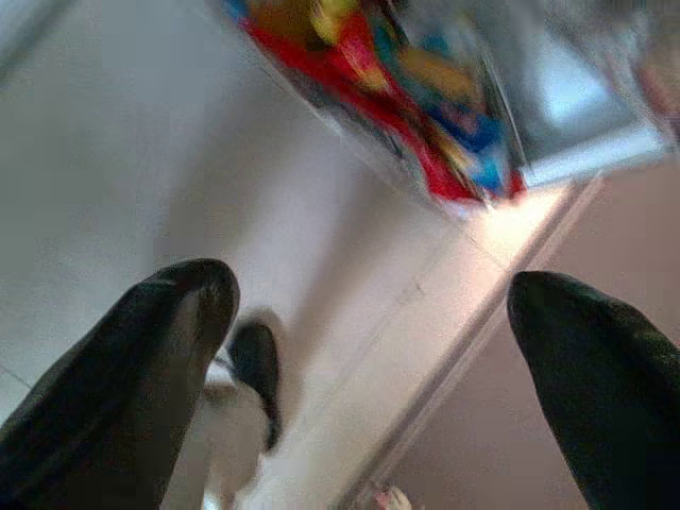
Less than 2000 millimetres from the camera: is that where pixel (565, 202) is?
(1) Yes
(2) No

1

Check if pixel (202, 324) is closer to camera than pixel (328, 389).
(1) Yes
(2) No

1

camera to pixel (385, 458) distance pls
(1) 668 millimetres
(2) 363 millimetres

1

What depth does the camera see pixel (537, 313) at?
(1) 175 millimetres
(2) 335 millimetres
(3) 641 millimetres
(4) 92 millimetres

4

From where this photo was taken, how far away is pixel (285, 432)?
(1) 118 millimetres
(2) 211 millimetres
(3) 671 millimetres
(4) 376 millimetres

3

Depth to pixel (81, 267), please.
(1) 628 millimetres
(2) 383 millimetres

1

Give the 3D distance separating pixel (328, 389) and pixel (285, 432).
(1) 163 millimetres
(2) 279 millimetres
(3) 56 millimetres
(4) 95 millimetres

4

